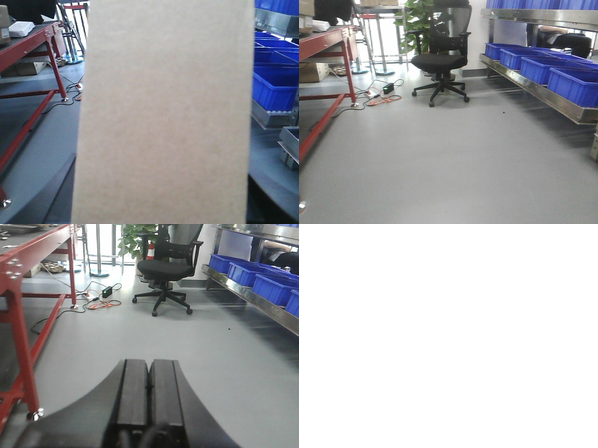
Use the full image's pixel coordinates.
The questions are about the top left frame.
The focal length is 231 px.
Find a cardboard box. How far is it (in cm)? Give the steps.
Pixel: (164, 117)
Endpoints: (80, 108), (250, 115)
Size in the image = sqrt((250 - 80)**2 + (115 - 108)**2) = 170 px
Real size ~ 5.3 cm
Distance from the camera = focal length * real size / size in the image = 231 * 5.3 / 170 = 7.2 cm
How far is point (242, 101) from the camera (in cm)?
7.2
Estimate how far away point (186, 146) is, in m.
0.072
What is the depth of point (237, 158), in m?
0.072
